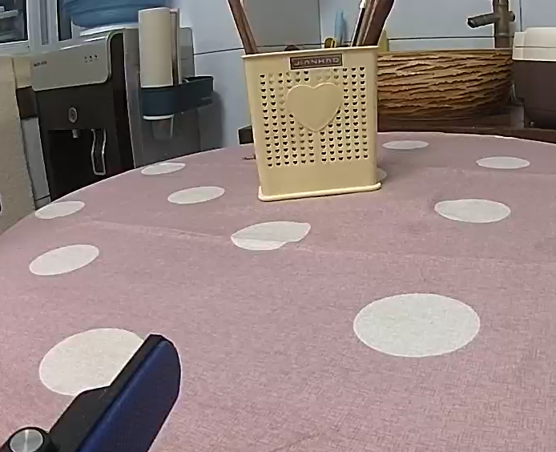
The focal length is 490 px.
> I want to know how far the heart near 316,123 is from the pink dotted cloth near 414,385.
~13.2 inches
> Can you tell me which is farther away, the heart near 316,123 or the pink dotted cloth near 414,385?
The heart
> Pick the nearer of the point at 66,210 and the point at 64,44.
The point at 66,210
